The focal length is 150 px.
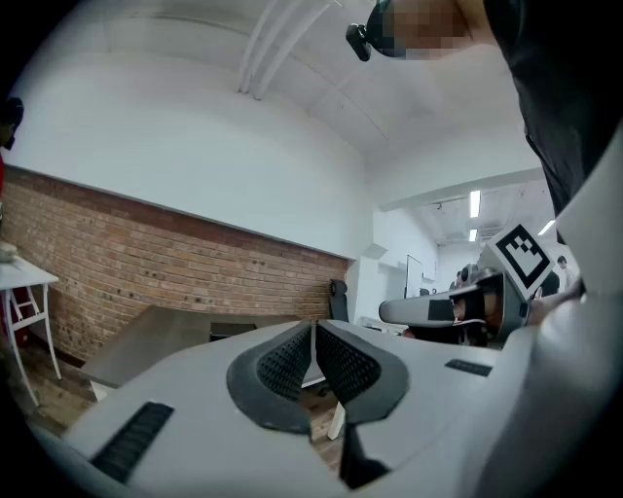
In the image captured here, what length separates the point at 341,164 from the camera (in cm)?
172.7

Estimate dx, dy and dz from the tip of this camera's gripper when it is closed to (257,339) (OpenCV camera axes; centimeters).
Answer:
(-4.0, 0.0, -3.5)

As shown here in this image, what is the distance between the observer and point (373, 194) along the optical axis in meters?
1.823

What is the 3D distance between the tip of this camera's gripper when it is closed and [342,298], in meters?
1.534

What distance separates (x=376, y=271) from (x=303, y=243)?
1.152 meters

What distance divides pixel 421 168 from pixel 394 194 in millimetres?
442

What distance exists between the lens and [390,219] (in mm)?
2396

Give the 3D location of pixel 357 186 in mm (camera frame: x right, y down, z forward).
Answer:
(622, -860, 1887)

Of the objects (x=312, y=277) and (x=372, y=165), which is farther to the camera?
(x=372, y=165)

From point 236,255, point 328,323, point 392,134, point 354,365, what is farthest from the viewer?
point 392,134

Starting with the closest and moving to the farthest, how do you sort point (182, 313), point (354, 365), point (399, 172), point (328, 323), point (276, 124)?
point (354, 365)
point (328, 323)
point (182, 313)
point (276, 124)
point (399, 172)

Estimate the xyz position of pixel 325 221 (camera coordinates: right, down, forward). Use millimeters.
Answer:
(134, -280, 1480)

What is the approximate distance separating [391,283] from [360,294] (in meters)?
0.989

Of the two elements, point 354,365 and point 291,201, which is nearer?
point 354,365

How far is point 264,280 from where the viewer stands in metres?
1.202

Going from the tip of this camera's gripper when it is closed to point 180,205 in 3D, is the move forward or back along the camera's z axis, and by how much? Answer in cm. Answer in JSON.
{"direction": "forward", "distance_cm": 63.9}

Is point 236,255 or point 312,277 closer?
point 236,255

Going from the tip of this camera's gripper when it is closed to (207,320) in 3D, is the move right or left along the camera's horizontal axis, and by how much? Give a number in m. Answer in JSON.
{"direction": "left", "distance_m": 0.691}

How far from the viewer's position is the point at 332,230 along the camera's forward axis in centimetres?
152.8

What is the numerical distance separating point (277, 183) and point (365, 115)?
1.519 meters

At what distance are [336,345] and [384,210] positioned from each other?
6.800 feet

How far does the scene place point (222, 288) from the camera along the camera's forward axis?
0.994 m

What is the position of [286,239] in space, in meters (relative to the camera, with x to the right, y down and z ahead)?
(-0.214, -0.074, 1.207)

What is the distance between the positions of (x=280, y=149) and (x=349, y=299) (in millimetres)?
1768

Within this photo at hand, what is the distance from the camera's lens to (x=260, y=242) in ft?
3.964

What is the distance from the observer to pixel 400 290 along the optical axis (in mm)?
2453

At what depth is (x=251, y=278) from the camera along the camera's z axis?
1138 mm
